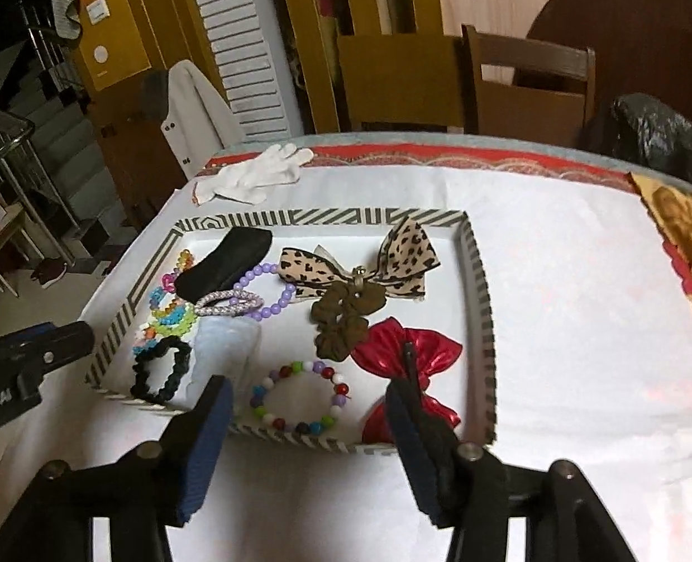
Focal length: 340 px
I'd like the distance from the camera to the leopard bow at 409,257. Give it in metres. Around 0.285 metres.
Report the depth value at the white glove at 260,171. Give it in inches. Its depth is about 19.1 inches.
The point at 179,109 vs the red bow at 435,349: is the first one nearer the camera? No.
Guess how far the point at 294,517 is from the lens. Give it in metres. Approximately 0.185 metres.
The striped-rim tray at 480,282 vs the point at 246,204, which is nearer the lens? The striped-rim tray at 480,282, by the look of it.
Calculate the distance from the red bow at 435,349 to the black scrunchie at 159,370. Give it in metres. They're about 0.240 metres apart.
